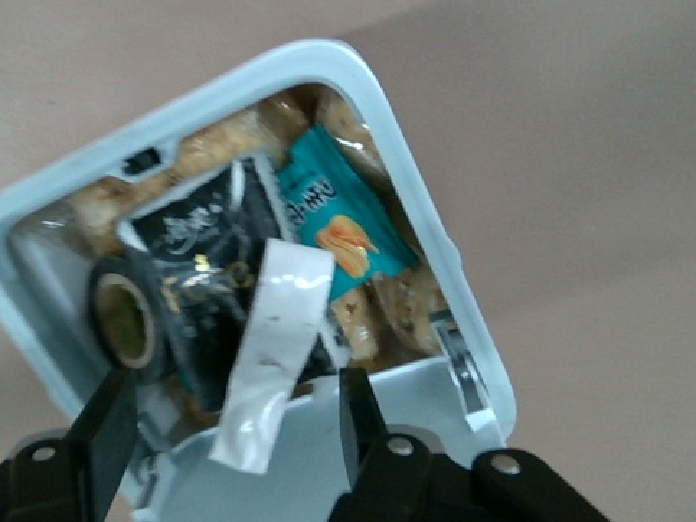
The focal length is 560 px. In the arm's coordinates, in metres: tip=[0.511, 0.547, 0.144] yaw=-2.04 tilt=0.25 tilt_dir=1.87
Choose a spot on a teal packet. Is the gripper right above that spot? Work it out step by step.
Teal packet: at (335, 219)
Spot straight below the gripper: (254, 345)
Error right in the picture ≈ 0.025 m
Error up in the picture ≈ 0.039 m
Picture right, in the arm's axes = (cos(yaw), sin(yaw)) = (cos(-2.04), sin(-2.04)) = (-0.452, -0.892)
Picture up, in the arm's axes = (-sin(yaw), cos(yaw)) = (0.892, -0.452)
Move = error right * picture right + error up * picture up = 0.025 * (-0.452, -0.892) + 0.039 * (0.892, -0.452) = (0.023, -0.040) m
Goal = tip + move = (0.511, 0.547) + (0.023, -0.040) = (0.534, 0.507) m
Length of the move = sqrt(0.023^2 + (-0.040)^2) = 0.046 m
Lined up (within 0.02 m)? 0.046 >= 0.02, so no
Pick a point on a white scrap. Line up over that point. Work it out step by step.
White scrap: at (273, 352)
Spot straight below the gripper: (254, 345)
Error right in the picture ≈ 0.007 m
Error up in the picture ≈ -0.002 m
Picture right, in the arm's axes = (cos(yaw), sin(yaw)) = (cos(-2.04), sin(-2.04)) = (-0.452, -0.892)
Picture up, in the arm's axes = (-sin(yaw), cos(yaw)) = (0.892, -0.452)
Move = error right * picture right + error up * picture up = 0.007 * (-0.452, -0.892) + (-0.002) * (0.892, -0.452) = (-0.005, -0.005) m
Goal = tip + move = (0.511, 0.547) + (-0.005, -0.005) = (0.506, 0.542) m
Length of the move = sqrt((-0.005)^2 + (-0.005)^2) = 0.007 m
Lined up before the move (within 0.02 m)? 0.007 < 0.02, so yes
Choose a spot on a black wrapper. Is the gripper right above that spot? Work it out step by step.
Black wrapper: at (201, 260)
Spot straight below the gripper: (254, 345)
Error right in the picture ≈ -0.020 m
Error up in the picture ≈ 0.026 m
Picture right, in the arm's axes = (cos(yaw), sin(yaw)) = (cos(-2.04), sin(-2.04)) = (-0.452, -0.892)
Picture up, in the arm's axes = (-sin(yaw), cos(yaw)) = (0.892, -0.452)
Move = error right * picture right + error up * picture up = -0.020 * (-0.452, -0.892) + 0.026 * (0.892, -0.452) = (0.032, 0.006) m
Goal = tip + move = (0.511, 0.547) + (0.032, 0.006) = (0.543, 0.553) m
Length of the move = sqrt(0.032^2 + 0.006^2) = 0.033 m
Lined up (within 0.02 m)? 0.033 >= 0.02, so no
